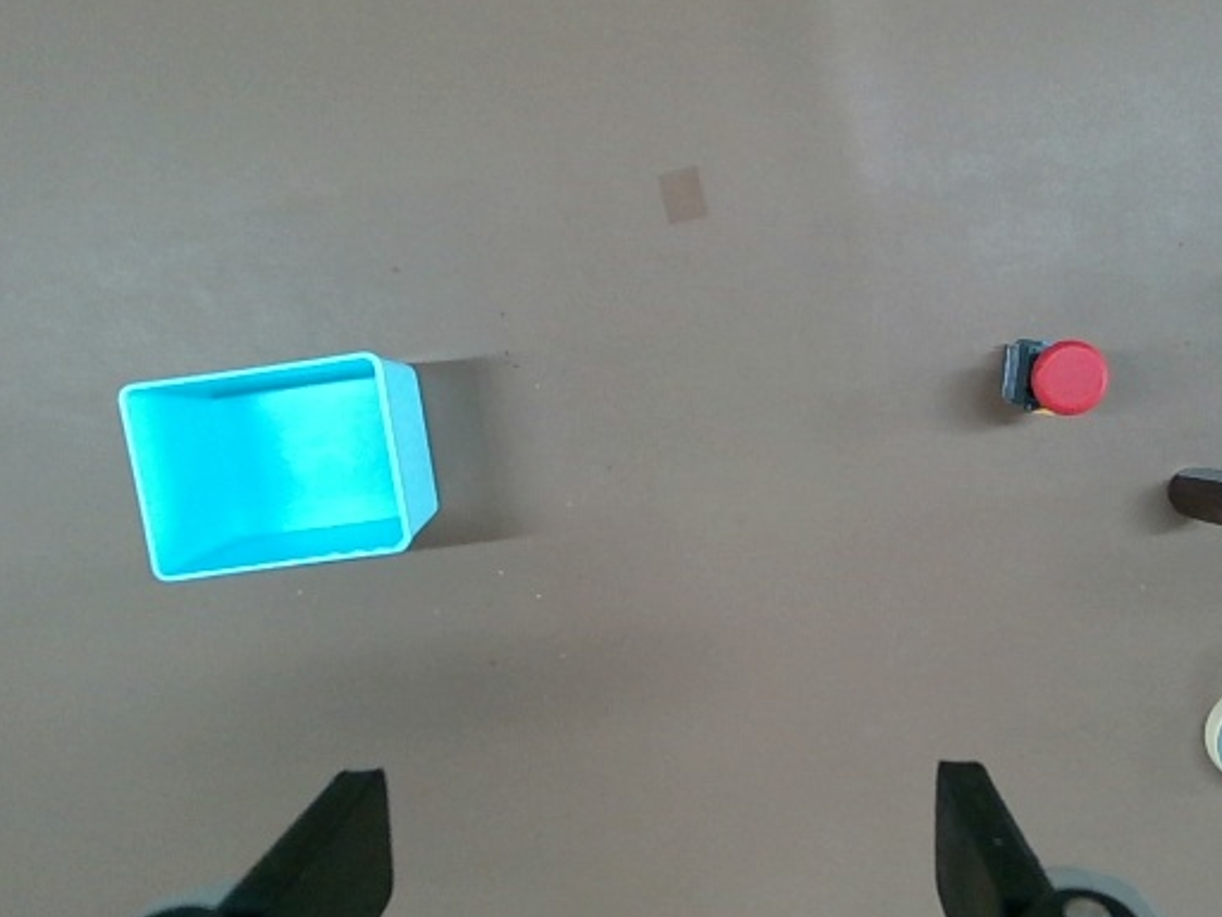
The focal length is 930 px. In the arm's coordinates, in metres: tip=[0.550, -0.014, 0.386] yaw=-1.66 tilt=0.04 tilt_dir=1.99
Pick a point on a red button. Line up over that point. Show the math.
Red button: at (1070, 373)
Spot straight below the gripper: (733, 470)
Error right in the image ~ 0.176 m
Error up in the image ~ 0.057 m
Image right, in the arm's axes = (cos(yaw), sin(yaw)) = (cos(-1.66), sin(-1.66)) = (-0.089, -0.996)
Image up, in the arm's axes = (-sin(yaw), cos(yaw)) = (0.996, -0.089)
Move = error right * image right + error up * image up = 0.176 * (-0.089, -0.996) + 0.057 * (0.996, -0.089) = (0.041, -0.180) m
Target = tip + move = (0.550, -0.014) + (0.041, -0.180) = (0.591, -0.194) m
Length of the move = sqrt(0.041**2 + (-0.180)**2) = 0.185 m
Lined up already (within 0.02 m)? 0.185 >= 0.02, so no
